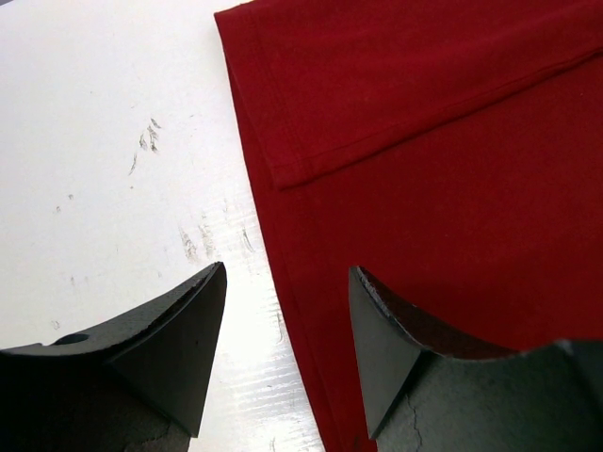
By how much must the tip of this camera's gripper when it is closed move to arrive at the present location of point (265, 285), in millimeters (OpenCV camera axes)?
(-15, 17, 73)

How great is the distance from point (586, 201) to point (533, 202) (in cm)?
2.5

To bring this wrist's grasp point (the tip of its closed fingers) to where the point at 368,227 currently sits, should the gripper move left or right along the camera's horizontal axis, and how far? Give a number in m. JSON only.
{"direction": "right", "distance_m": 0.045}

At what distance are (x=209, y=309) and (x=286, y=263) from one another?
0.096 meters

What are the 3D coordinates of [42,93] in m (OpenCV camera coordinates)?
(-0.201, -0.105, 0.285)

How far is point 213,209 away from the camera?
239 mm

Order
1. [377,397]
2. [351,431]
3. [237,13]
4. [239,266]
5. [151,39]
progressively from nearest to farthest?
1. [377,397]
2. [351,431]
3. [239,266]
4. [237,13]
5. [151,39]

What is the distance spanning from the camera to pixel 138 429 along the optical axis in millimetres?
73

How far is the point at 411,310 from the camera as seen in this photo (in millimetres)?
96

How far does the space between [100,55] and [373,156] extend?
0.745ft

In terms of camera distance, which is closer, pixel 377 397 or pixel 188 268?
pixel 377 397

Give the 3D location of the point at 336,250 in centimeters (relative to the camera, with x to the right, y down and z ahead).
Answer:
(2.1, 1.2, 21.3)

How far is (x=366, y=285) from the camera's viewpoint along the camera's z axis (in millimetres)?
118

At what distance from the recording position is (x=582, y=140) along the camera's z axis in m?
0.196

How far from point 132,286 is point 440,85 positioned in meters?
0.228

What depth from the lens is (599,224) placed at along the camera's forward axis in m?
0.187

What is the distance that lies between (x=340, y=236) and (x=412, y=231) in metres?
0.040

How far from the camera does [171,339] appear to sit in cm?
8.9

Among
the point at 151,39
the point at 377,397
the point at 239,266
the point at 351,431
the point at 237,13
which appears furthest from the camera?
the point at 151,39

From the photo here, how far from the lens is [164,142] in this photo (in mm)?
256

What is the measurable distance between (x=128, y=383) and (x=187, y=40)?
26.7 cm

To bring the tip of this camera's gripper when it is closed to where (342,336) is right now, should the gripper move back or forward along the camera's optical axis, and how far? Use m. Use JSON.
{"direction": "forward", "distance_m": 0.055}

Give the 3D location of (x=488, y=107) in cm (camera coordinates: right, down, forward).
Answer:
(10.8, -6.9, 21.0)

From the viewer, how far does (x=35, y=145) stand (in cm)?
27.7

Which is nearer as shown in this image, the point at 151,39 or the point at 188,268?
the point at 188,268

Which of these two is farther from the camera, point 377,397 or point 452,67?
point 452,67

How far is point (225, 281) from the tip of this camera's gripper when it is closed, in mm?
25
